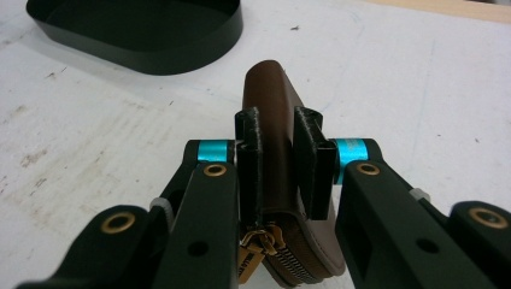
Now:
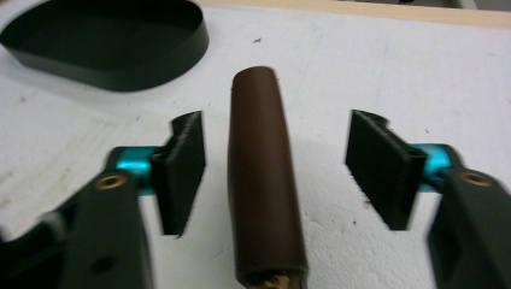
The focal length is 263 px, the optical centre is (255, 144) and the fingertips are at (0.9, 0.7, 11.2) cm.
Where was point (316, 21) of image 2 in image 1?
[357, 11]
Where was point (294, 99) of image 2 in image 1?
[335, 95]
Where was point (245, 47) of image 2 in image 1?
[281, 35]
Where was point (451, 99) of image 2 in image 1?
[503, 107]
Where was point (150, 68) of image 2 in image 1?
[185, 51]
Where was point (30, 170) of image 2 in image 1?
[64, 150]
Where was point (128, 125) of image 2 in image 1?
[161, 110]
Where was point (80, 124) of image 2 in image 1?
[111, 106]
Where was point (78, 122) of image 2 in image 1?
[110, 103]
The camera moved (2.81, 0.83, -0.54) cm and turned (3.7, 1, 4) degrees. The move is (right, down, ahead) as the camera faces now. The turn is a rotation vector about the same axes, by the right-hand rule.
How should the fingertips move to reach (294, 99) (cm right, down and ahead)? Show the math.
In image 1: (335, 95)
Lens distortion: small
With the camera's turn undone = (335, 95) rotated by (-3.7, -1, -4) degrees = (326, 107)
Parallax in x = 326 - 294 = 32 px
Pixels from centre = 326 - 255 = 71 px
Depth = (focal length * move right - pixels from centre * move ahead) / parallax = (263 * 2.81 - 71 * (-0.54)) / 32 = (739.03 - (-38.34)) / 32 = 777.37 / 32 = 24.3 cm
Right of the camera = (x - centre x) * depth / focal length = (294 - 255) * 24.3 / 263 = 3.6 cm
Down from the camera = (y - centre y) * depth / focal length = (99 - 144) * 24.3 / 263 = -4.2 cm
From the fingertips = (right, down, depth) - fingertips = (3.6, -4.2, 24.3) - (0.9, 0.7, 11.2) = (2.7, -4.9, 13.1) cm
If I closed now, would that point be between the fingertips? no
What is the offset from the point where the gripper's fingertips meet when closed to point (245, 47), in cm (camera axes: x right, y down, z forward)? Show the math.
In image 1: (281, 35)
Lens distortion: small
With the camera's turn undone = (281, 35) rotated by (-3.7, -1, -4) degrees = (269, 53)
Parallax in x = 269 - 245 = 24 px
Pixels from centre = 269 - 255 = 14 px
Depth = (focal length * move right - pixels from centre * move ahead) / parallax = (263 * 2.81 - 14 * (-0.54)) / 24 = (739.03 - (-7.56)) / 24 = 746.59 / 24 = 31.1 cm
Right of the camera = (x - centre x) * depth / focal length = (245 - 255) * 31.1 / 263 = -1.2 cm
Down from the camera = (y - centre y) * depth / focal length = (47 - 144) * 31.1 / 263 = -11.5 cm
From the fingertips = (right, down, depth) - fingertips = (-1.2, -11.5, 31.1) - (0.9, 0.7, 11.2) = (-2.1, -12.2, 19.9) cm
If I closed now, would that point be between the fingertips? no
